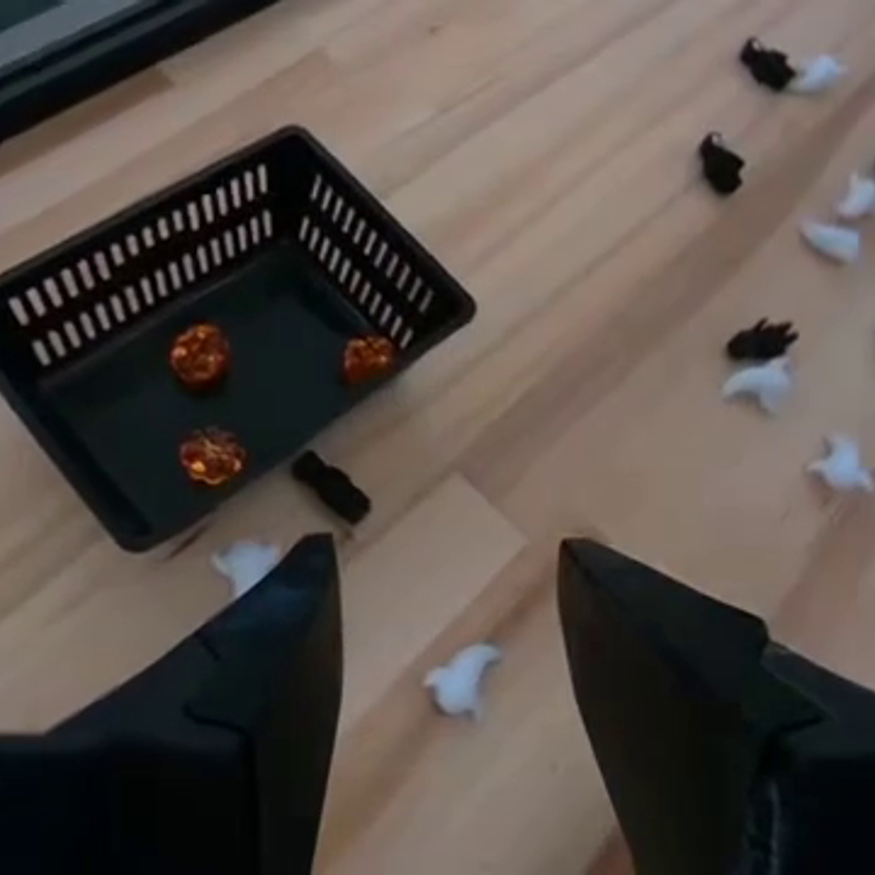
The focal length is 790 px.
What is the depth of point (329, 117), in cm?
40.1
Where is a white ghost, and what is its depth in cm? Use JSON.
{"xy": [453, 679], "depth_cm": 28.7}
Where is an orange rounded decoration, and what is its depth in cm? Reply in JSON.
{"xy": [200, 353], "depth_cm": 32.0}
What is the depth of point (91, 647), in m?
0.280
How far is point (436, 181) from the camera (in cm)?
39.5
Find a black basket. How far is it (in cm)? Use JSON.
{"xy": [263, 251], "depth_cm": 35.4}
